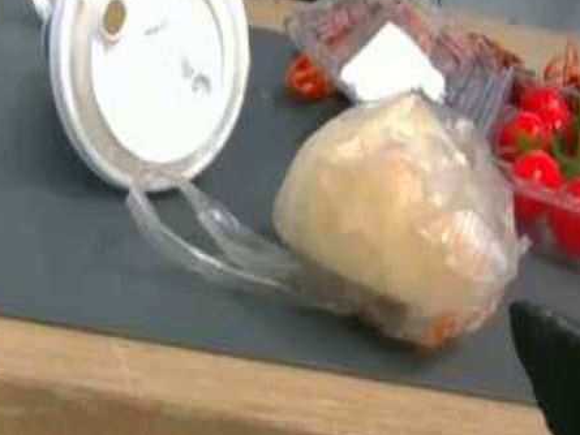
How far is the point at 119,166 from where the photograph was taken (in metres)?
0.268

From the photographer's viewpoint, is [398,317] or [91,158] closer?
[398,317]

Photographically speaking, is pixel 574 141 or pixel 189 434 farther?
pixel 574 141

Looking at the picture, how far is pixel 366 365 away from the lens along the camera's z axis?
0.225 meters

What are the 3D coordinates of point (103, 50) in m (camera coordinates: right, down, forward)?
(-0.075, -0.050, 0.251)

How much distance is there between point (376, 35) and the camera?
16.92 inches

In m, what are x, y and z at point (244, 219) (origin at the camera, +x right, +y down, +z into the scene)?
(-0.021, 0.001, 0.288)

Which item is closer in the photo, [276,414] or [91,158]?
[276,414]

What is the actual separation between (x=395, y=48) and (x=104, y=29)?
0.230m

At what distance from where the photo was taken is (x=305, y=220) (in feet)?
0.741

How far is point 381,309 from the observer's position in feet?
0.745

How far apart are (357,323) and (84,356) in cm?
10.2

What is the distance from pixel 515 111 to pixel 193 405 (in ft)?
1.192

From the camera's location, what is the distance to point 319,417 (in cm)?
20.0

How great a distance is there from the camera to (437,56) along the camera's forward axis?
47.0 cm

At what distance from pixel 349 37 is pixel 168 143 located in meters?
0.164

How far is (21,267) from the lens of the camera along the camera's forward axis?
0.725 ft

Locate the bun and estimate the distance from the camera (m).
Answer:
[394, 212], 0.212 m
